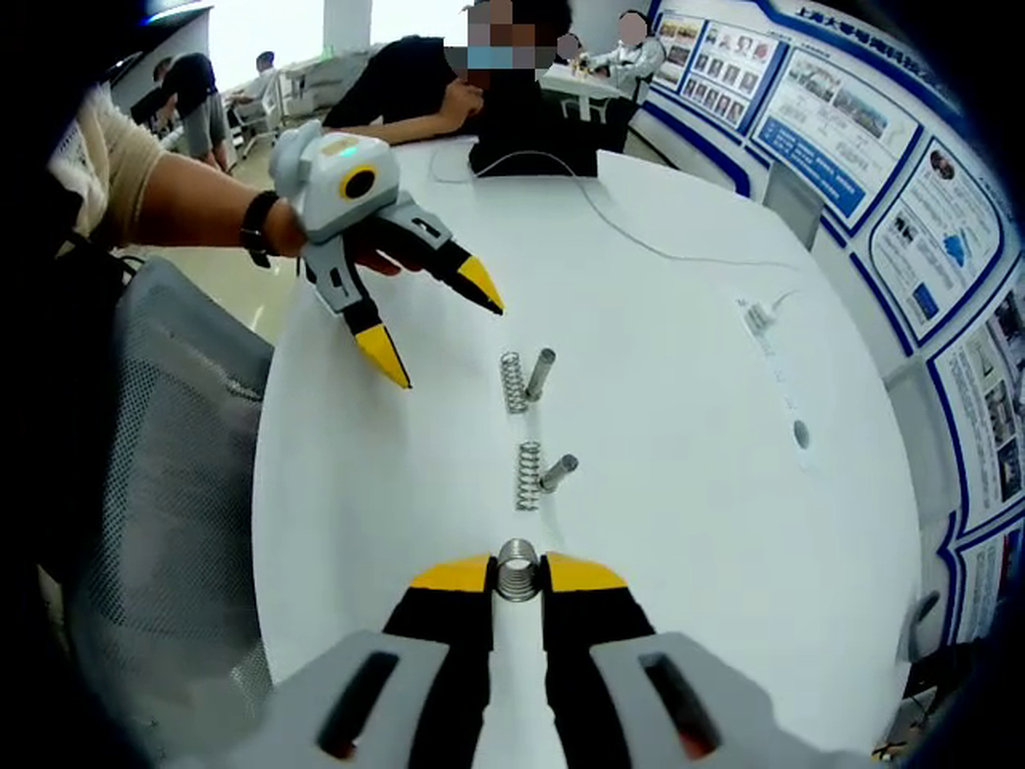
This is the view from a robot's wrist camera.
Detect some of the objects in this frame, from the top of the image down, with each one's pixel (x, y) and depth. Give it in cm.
1. black wristband: [253, 237]; 19.9 cm
2. metal rod: [546, 358]; 23.5 cm
3. metal rod: [550, 481]; 23.0 cm

